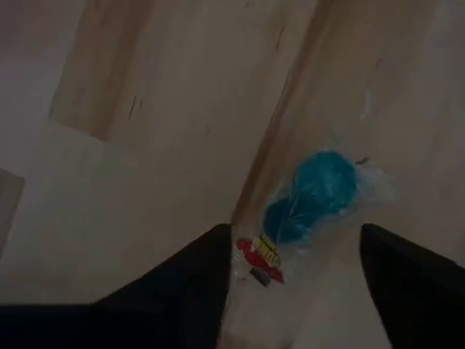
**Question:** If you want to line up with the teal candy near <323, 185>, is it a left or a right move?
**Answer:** Right.

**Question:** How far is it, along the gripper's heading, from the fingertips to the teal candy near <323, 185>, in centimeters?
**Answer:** 3.0 cm.

